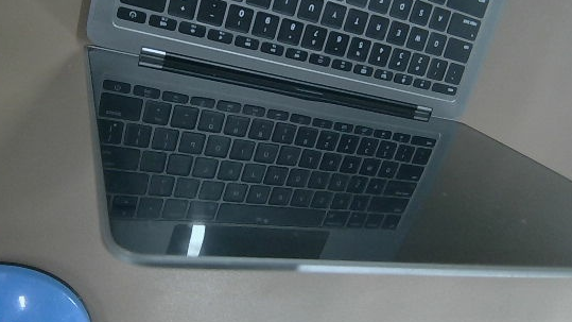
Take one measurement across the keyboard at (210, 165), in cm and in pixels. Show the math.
Physical size ≈ 12.4 cm
Edge pixels: (101, 146), (409, 200)
Size in the image = √((409 − 101)² + (200 − 146)²) = 313 px
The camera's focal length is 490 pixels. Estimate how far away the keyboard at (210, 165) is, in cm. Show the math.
Distance from the camera = focal length × physical size ÷ size in the image = 490 × 12.4 ÷ 313 = 19.4 cm
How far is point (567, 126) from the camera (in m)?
0.480
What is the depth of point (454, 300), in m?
0.501
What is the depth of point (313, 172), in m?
0.204
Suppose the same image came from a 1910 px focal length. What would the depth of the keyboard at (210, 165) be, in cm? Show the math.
Distance from the camera = focal length × physical size ÷ size in the image = 1910 × 12.4 ÷ 313 = 75.7 cm
